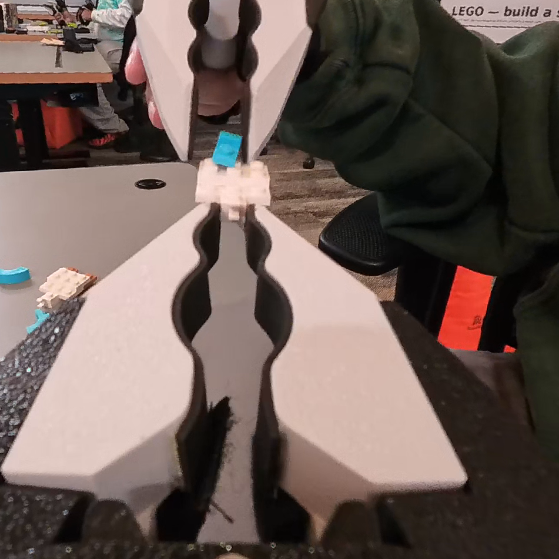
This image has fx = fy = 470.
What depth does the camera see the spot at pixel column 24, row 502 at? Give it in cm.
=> 5.9 centimetres
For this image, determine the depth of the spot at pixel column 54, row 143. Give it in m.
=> 2.792 metres
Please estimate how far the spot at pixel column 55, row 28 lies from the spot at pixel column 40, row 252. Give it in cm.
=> 317.4 centimetres
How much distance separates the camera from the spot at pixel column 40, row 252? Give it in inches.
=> 14.2 inches
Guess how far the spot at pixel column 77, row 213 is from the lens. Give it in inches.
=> 17.0 inches
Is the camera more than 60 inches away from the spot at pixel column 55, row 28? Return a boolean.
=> True
